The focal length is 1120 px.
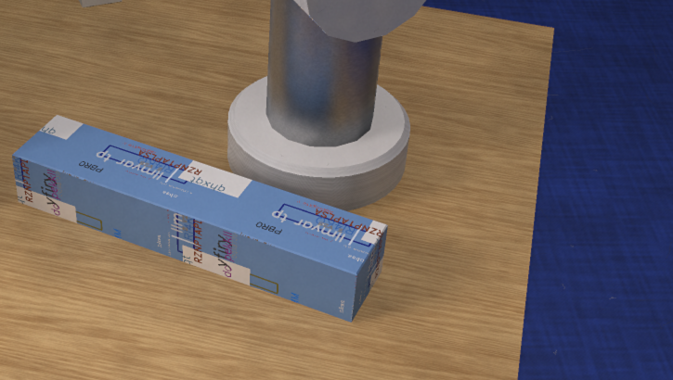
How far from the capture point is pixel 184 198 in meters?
0.611

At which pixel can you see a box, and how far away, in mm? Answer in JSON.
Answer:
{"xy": [202, 216], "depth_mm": 601}

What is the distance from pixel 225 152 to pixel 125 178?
0.322 ft

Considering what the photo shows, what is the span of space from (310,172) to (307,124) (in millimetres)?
29

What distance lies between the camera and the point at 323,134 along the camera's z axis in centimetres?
65.4

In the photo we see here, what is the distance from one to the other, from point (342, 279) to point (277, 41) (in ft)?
0.474

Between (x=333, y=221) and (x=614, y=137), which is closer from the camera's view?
(x=333, y=221)

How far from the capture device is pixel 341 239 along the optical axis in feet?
1.952

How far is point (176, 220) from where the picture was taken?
0.607 metres

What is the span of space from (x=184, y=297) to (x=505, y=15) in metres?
0.390

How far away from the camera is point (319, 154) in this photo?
65.4cm

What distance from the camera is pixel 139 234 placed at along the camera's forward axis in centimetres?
62.6

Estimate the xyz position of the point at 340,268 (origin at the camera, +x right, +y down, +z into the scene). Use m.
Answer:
(0.002, 0.041, 0.578)

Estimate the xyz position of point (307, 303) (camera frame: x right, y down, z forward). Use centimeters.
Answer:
(-1.6, 6.1, 60.3)

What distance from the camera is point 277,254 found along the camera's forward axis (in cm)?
59.0

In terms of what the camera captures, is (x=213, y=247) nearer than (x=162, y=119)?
Yes

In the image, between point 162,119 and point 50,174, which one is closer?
point 50,174

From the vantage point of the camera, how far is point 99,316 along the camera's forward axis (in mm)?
588
